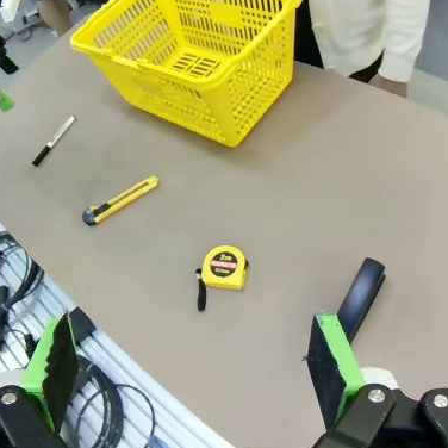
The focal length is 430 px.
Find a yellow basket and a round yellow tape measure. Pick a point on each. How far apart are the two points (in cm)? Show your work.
Yellow basket: at (193, 45), depth ≈ 89.2 cm
Round yellow tape measure: at (225, 263), depth ≈ 58.4 cm
Difference across the image ≈ 41.1 cm
Depth difference = 89.2 − 58.4 = 30.8 cm
Distance = √(difference across the image² + depth difference²) = √(41.1² + 30.8²) = 51.4 cm
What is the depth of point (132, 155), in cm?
78.9
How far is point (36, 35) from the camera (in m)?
3.190
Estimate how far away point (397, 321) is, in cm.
48.7
